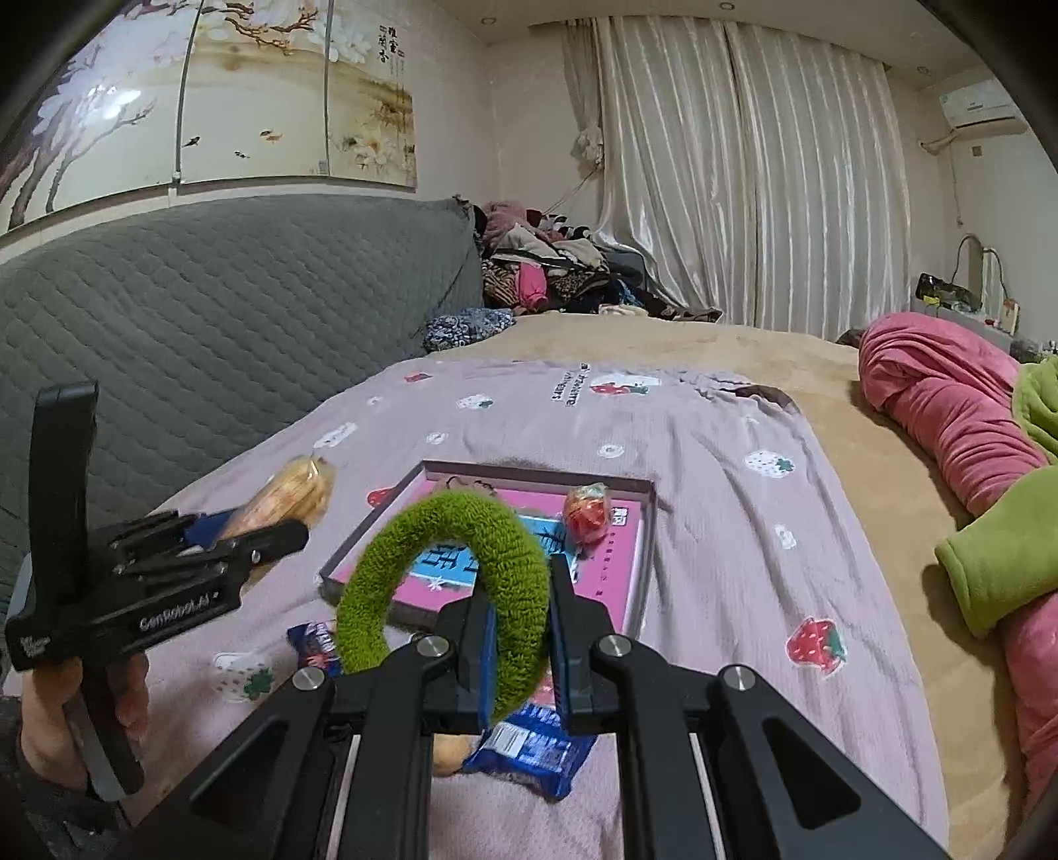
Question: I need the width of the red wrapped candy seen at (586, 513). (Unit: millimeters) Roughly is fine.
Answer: 48

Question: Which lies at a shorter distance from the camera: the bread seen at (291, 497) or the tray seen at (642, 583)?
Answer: bread

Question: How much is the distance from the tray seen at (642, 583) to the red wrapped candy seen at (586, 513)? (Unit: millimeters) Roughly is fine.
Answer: 86

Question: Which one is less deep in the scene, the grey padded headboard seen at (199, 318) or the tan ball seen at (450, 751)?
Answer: tan ball

